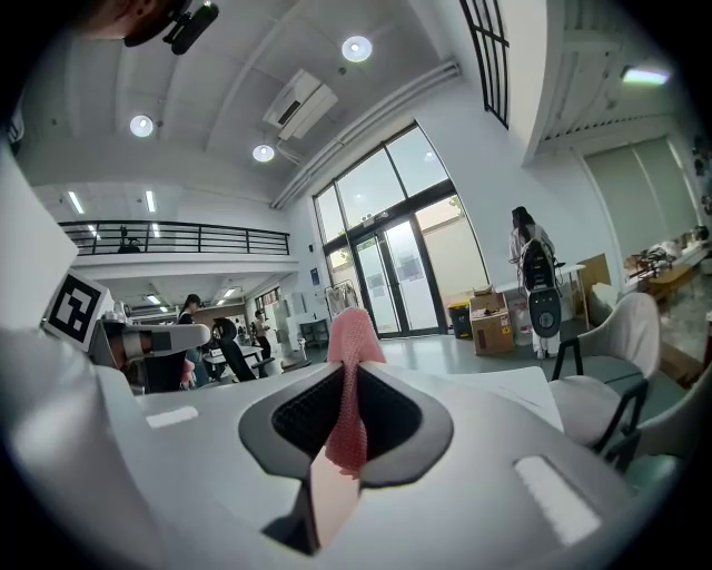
**Question:** Depth of the point at (476,274) from the viewer in feet?
**Answer:** 8.0

**Question:** Say the depth of the point at (241,376). [feet]
**Answer:** 2.9

**Question:** Who's closer to the camera, the point at (483,363) or the point at (448,149)?
**Answer:** point at (483,363)

**Question:** Straight-line distance, the point at (276,179) to the point at (286,216) in feet?
**Answer:** 4.4

**Question:** Say how far the point at (476,274) is from the point at (241,376). [feet]
**Answer:** 10.6

**Question:** closer one? the point at (429,302) / the point at (286,216)
**Answer:** point at (429,302)

